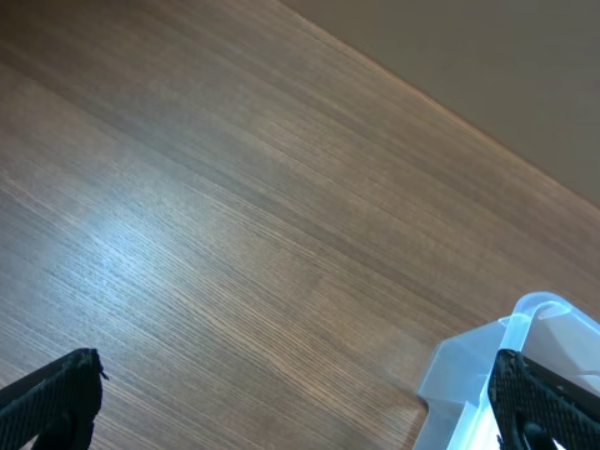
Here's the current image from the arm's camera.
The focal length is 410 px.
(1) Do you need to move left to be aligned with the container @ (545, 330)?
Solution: No
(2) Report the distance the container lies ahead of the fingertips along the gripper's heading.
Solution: It's 17.1 centimetres.
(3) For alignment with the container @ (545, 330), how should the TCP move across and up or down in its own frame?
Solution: The gripper should go 18.8 centimetres right and 13.5 centimetres down.
